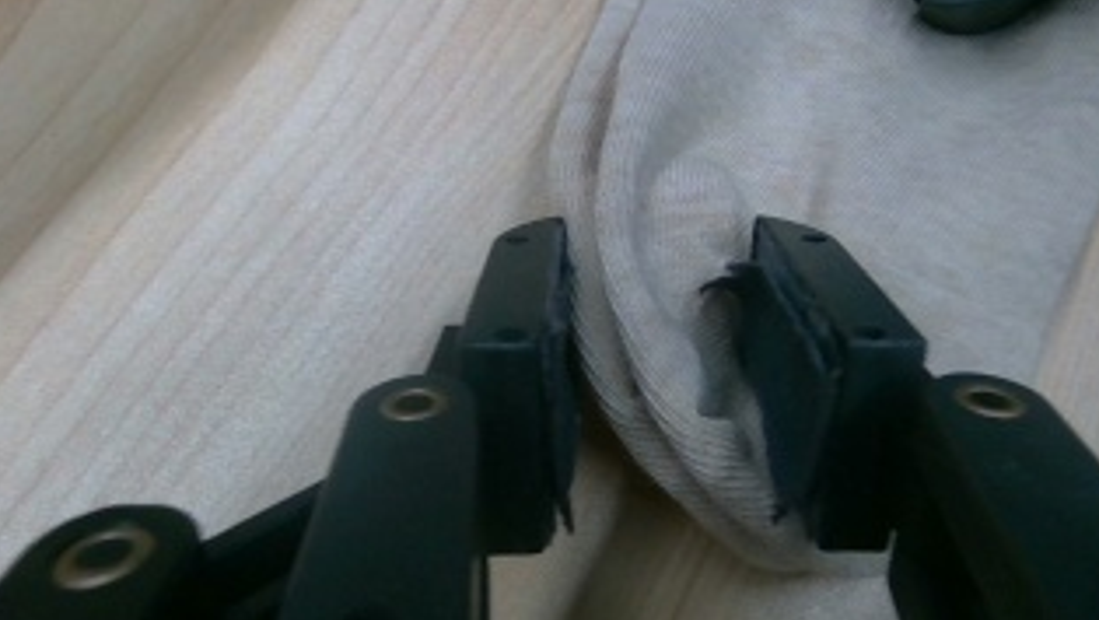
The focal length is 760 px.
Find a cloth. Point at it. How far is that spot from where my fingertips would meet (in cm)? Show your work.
Where the fingertips would meet: pixel (673, 311), depth ≈ 11.2 cm
Cloth: pixel (768, 96), depth ≈ 11.4 cm
Forward = object depth - fingertip depth = 11.4 - 11.2 = 0.2 cm
Right of the fingertips ≈ 1.4 cm
Down from the fingertips ≈ -3.2 cm
Straight-line distance = sqrt(forward^2 + right^2 + down^2) = sqrt(0.2^2 + 1.4^2 + (-3.2)^2) = 3.5 cm
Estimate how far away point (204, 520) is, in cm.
9.8
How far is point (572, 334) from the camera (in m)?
0.09
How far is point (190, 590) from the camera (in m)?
0.06
